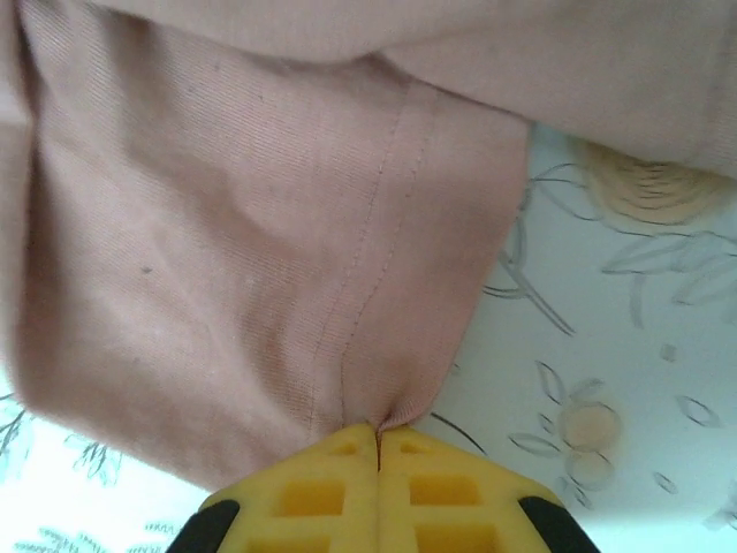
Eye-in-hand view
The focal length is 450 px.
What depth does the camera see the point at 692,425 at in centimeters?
10.0cm

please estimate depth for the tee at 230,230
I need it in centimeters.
9.8cm

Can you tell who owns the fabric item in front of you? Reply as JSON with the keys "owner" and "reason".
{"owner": null, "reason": "The photo can't show who owns it."}

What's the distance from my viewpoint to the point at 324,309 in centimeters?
9.9cm

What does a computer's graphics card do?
It processes and produces the images shown on a screen.

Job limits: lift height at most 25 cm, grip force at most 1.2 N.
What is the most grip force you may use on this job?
1.2 N

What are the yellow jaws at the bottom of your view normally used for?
They are used for gripping and holding objects so they can be moved.

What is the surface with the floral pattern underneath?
The patterned surface is underneath the folded piece of fabric.

